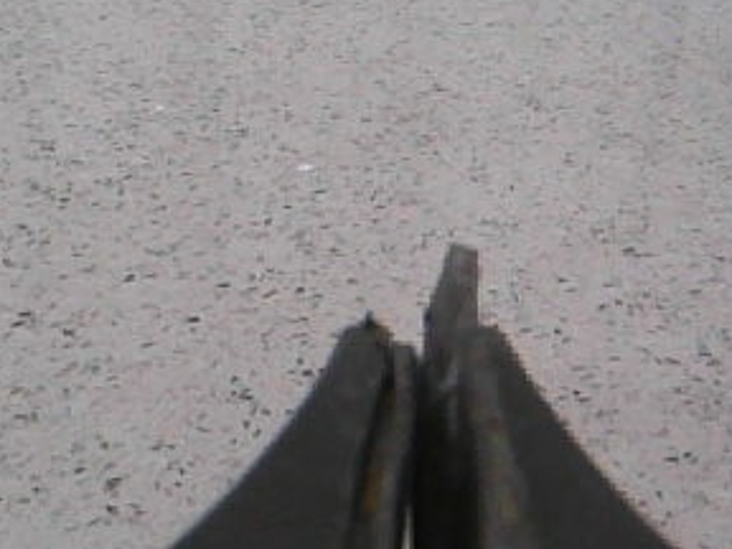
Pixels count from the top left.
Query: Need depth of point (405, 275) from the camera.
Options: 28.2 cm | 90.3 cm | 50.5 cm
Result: 28.2 cm
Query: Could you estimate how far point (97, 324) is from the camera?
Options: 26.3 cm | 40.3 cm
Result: 26.3 cm
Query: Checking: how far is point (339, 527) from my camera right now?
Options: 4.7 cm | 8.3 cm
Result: 8.3 cm
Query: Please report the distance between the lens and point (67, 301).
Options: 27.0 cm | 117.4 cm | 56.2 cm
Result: 27.0 cm
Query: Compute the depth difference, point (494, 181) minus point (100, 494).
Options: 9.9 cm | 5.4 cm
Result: 9.9 cm
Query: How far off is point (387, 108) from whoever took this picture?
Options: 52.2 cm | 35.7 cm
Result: 35.7 cm
